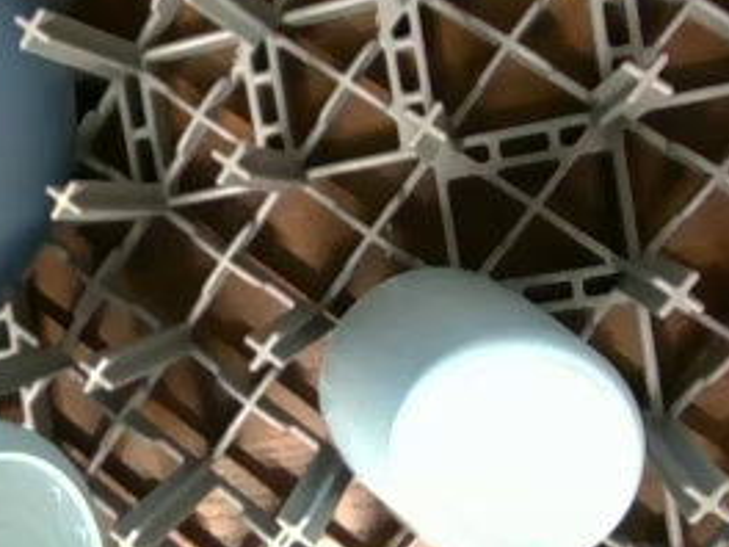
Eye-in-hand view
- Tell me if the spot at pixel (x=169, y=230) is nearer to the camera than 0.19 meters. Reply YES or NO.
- NO
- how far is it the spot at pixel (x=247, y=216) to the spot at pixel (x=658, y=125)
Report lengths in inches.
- The spot at pixel (x=658, y=125) lies at a distance from the spot at pixel (x=247, y=216) of about 5.5 inches.
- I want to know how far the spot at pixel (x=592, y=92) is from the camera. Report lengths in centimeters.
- Relative to the camera, the spot at pixel (x=592, y=92) sits at a depth of 31.1 centimeters.
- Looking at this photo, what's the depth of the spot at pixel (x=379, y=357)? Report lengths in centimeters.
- The depth of the spot at pixel (x=379, y=357) is 24.0 centimeters.
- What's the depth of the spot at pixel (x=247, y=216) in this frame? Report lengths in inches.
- The spot at pixel (x=247, y=216) appears at a camera distance of 13.3 inches.
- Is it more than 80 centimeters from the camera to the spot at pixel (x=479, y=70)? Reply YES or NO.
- NO
